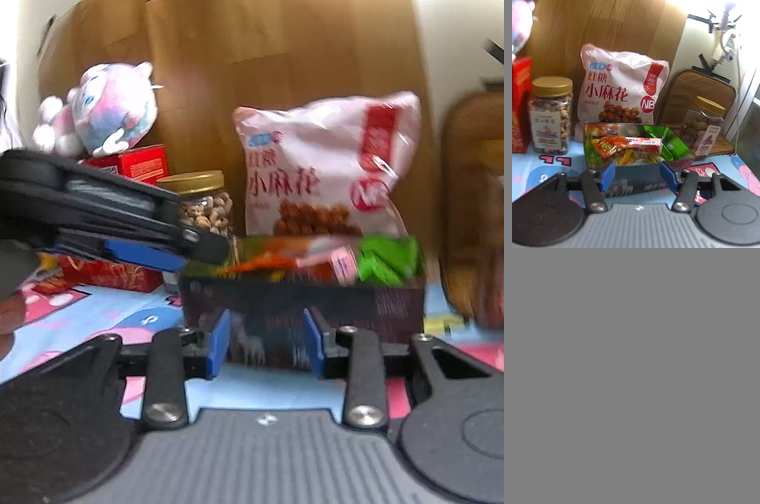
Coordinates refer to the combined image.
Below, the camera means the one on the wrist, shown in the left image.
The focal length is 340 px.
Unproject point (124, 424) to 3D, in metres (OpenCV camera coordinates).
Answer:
(-0.023, 0.032, 0.053)

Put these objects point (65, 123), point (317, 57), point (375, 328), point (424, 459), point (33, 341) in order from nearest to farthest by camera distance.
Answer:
point (424, 459) → point (375, 328) → point (33, 341) → point (317, 57) → point (65, 123)

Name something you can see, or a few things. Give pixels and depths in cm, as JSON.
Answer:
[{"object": "plush toy", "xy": [108, 109], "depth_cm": 42.6}]

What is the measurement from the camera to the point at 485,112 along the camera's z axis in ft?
1.021

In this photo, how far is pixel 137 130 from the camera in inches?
17.59

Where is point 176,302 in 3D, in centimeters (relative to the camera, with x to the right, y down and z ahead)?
(-9.5, 6.4, 41.7)

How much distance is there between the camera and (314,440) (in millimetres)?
52

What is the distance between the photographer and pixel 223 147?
1.620ft

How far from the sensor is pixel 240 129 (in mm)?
445

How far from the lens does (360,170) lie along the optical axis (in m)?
0.366

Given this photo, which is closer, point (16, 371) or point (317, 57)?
point (16, 371)

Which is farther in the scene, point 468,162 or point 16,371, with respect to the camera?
point 468,162

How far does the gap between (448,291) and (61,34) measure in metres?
0.869

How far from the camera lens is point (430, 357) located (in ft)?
0.251

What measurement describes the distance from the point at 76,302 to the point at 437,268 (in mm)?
486

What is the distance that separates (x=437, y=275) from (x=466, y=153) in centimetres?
15.7

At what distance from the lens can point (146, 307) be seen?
0.413 metres

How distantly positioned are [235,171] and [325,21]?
0.253 meters
